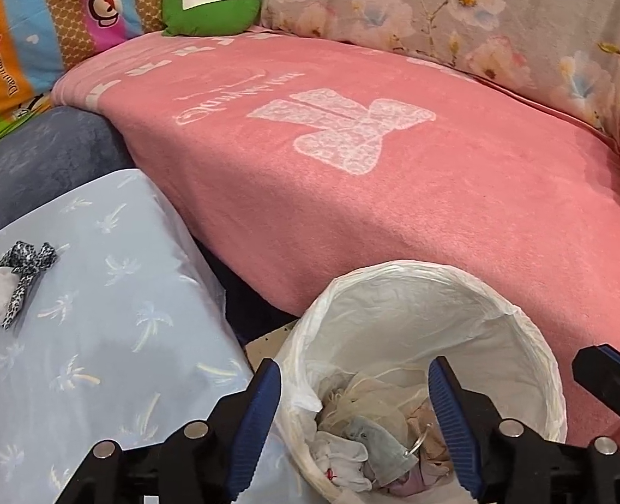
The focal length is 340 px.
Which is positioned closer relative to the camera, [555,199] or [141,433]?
[141,433]

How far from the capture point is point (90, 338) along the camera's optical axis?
0.848ft

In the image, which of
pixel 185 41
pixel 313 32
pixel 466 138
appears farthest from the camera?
pixel 313 32

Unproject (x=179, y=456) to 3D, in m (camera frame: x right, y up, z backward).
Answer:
(-0.034, -0.048, -0.066)

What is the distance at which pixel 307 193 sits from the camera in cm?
37.2

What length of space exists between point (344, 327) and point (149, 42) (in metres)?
1.086

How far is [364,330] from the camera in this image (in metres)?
0.363

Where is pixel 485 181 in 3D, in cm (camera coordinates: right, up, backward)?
(22.7, 9.7, -39.2)

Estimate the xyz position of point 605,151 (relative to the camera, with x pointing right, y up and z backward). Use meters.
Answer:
(0.683, 0.261, -0.538)

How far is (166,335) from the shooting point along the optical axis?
0.882ft

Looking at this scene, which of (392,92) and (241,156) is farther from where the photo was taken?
(392,92)

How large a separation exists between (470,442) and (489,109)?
0.696m

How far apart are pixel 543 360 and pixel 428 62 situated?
850mm

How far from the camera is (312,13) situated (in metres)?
0.886

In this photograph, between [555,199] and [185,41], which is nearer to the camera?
[555,199]

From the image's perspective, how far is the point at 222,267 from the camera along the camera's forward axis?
1.906 ft

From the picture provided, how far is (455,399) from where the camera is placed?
0.084m

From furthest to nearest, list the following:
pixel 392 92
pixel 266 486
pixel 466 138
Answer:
pixel 392 92 > pixel 466 138 > pixel 266 486

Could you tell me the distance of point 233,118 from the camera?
1.474 feet

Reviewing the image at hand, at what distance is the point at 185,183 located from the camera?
508 millimetres

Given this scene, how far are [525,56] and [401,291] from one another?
736 mm

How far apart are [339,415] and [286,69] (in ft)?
2.136

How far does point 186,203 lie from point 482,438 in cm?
54.9
